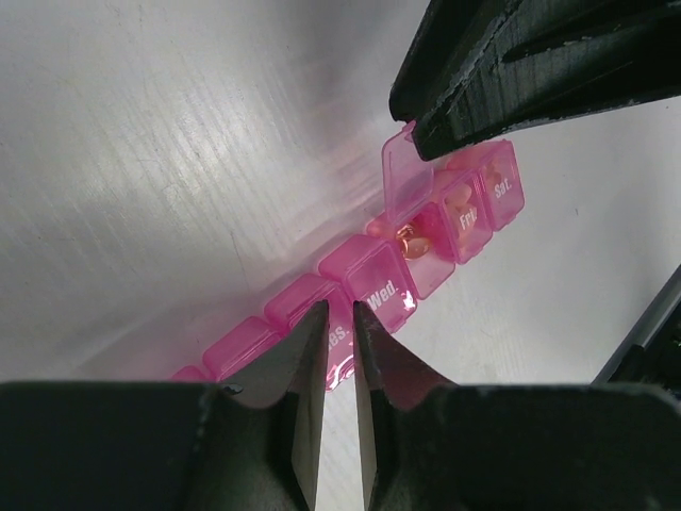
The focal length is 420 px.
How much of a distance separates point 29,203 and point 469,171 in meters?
0.161

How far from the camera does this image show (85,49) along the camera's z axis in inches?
4.52

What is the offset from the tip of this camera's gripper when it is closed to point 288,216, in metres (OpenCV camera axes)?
(-0.019, -0.035, 0.011)

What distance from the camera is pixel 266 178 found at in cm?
15.2

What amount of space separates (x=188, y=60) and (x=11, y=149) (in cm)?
5.6

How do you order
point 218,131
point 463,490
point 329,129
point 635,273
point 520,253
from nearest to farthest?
point 463,490, point 218,131, point 329,129, point 520,253, point 635,273

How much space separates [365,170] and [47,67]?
112 millimetres

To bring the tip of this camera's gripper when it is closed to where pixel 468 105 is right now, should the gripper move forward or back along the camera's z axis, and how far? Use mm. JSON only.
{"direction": "back", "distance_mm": 36}

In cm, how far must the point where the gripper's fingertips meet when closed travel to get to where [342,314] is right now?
0.7

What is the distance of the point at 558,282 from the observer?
0.959ft

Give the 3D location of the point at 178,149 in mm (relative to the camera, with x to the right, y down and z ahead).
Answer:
(-53, -36, 133)

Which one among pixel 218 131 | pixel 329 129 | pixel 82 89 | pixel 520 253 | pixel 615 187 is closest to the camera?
pixel 82 89

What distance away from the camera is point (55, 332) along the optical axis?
12.2cm

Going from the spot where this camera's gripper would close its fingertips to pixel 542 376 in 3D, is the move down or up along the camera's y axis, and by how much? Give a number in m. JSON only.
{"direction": "down", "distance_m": 0.066}

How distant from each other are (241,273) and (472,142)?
0.090 meters

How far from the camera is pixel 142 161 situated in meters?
0.128

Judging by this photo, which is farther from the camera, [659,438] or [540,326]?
[540,326]

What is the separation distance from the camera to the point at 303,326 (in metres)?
0.116

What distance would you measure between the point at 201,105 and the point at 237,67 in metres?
0.019

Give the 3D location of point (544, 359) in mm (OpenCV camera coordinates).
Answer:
(146, 70, 302)

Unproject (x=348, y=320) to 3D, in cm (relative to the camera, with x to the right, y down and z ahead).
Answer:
(0.2, 2.2, 15.8)

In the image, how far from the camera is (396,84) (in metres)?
0.132

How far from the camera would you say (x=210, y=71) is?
13.4 centimetres

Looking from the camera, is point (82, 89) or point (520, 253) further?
point (520, 253)

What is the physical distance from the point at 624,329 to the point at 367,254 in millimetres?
338

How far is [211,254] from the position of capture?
0.477 ft

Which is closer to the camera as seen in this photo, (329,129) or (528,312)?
(329,129)
